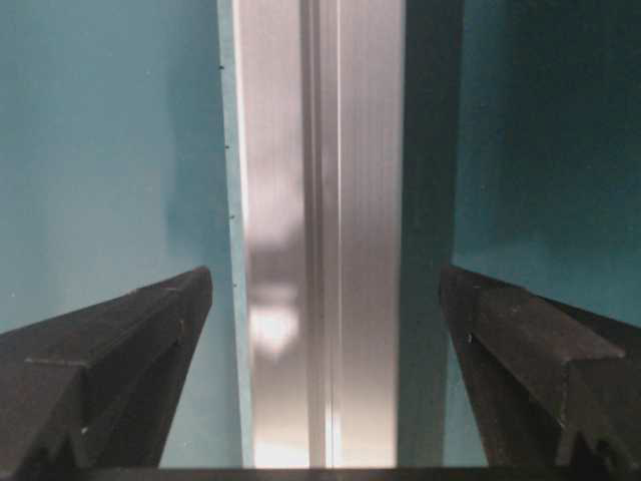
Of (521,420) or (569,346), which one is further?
(521,420)

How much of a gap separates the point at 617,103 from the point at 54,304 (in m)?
0.164

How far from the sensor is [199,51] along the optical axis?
0.165m

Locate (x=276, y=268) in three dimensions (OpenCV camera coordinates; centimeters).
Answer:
(-0.8, 0.3, 12.7)

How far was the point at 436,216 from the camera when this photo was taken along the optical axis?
7.13 inches

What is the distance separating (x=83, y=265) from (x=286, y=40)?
0.100 metres

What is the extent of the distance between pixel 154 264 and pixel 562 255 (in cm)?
11.5

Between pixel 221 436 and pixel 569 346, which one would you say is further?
pixel 221 436

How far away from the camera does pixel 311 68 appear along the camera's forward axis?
0.117 meters

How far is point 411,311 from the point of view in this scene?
0.625 ft

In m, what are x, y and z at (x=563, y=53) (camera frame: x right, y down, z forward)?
(0.063, -0.051, 0.167)

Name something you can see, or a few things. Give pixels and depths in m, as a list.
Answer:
- rail [321, 200]: 0.125 m

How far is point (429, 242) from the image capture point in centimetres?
18.3

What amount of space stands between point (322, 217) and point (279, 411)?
0.140 feet

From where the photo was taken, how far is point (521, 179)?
17.8cm

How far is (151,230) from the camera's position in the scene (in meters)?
0.180

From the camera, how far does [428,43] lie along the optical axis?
0.543 feet

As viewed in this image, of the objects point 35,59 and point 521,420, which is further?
point 35,59
